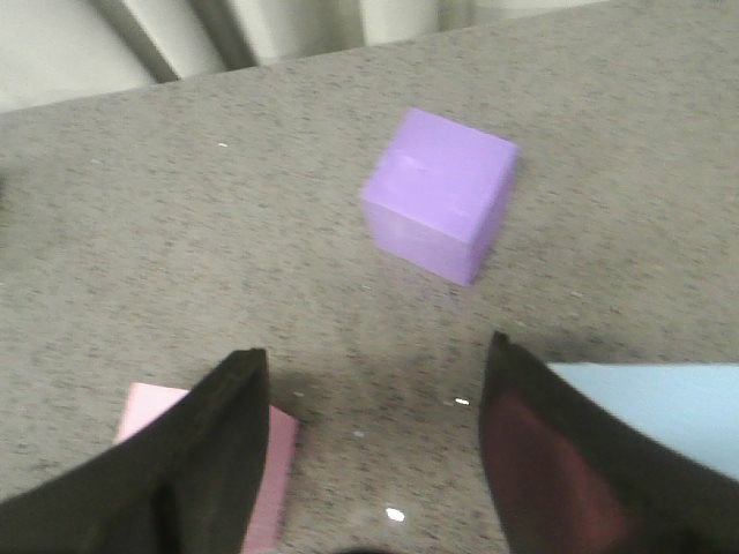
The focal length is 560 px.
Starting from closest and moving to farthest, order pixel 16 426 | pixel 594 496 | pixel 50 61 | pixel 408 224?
pixel 594 496
pixel 408 224
pixel 16 426
pixel 50 61

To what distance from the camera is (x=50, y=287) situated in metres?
0.347

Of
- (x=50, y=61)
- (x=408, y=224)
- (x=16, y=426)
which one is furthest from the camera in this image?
(x=50, y=61)

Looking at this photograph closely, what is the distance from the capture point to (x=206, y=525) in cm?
8.4

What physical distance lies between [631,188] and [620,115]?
5.1 cm

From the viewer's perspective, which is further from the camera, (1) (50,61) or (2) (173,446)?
(1) (50,61)

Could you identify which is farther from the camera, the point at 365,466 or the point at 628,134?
the point at 628,134

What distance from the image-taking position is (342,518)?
0.275 metres

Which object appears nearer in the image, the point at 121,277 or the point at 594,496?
the point at 594,496

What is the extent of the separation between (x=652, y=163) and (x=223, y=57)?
30.0 centimetres

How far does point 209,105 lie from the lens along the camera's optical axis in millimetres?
389

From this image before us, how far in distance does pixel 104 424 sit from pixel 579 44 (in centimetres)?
36.7

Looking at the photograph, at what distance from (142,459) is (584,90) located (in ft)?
1.152

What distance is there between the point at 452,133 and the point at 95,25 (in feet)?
0.805

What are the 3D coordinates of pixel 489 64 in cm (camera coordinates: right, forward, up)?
(7.8, 37.5, 12.4)

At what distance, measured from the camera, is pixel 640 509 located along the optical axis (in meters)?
0.065

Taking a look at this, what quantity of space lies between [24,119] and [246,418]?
1.299 feet

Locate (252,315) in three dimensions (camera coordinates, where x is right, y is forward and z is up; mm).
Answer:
(-67, 323, -37)

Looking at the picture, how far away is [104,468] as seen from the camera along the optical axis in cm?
7.3

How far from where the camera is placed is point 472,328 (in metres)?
0.305

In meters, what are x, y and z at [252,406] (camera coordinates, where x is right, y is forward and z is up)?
(-0.022, 0.104, -0.028)

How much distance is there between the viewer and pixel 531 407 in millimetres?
92

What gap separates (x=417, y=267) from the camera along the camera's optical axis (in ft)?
1.058
